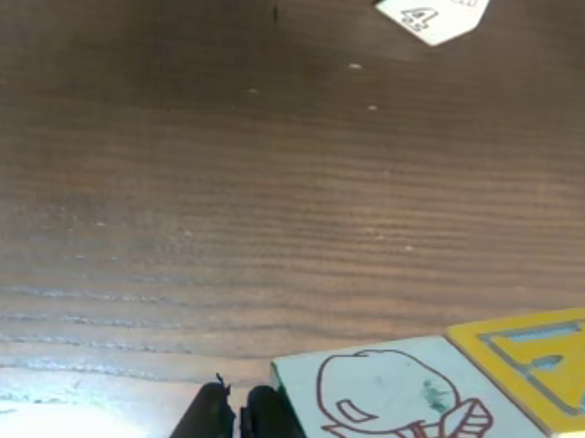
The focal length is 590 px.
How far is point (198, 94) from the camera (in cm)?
21.3
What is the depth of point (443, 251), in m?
0.244
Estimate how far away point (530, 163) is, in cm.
25.6
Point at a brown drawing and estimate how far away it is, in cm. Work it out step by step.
Pixel: (395, 408)
Opposite edges: (319, 404), (483, 404)
Size in the image = 483 - 319 = 164 px
Actual size: about 2.5 cm
Distance from the camera = focal length * actual size / size in the image = 590 * 2.5 / 164 = 9.0 cm
